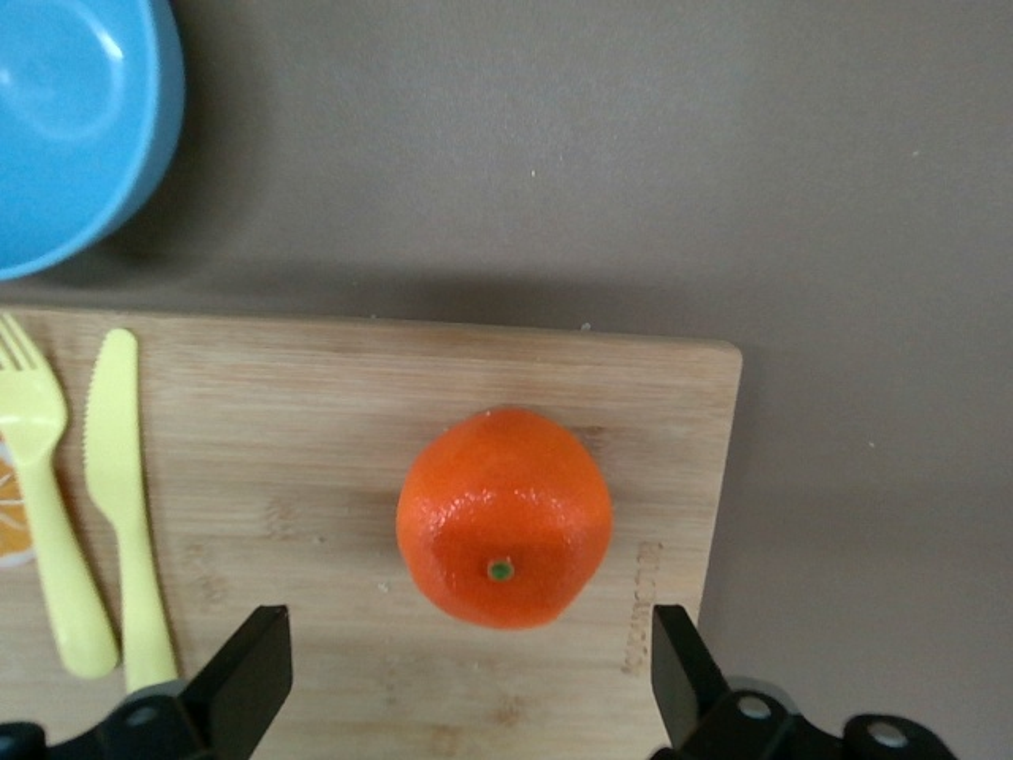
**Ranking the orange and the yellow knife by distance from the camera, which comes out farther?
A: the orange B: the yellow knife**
B

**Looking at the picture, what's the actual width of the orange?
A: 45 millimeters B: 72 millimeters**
B

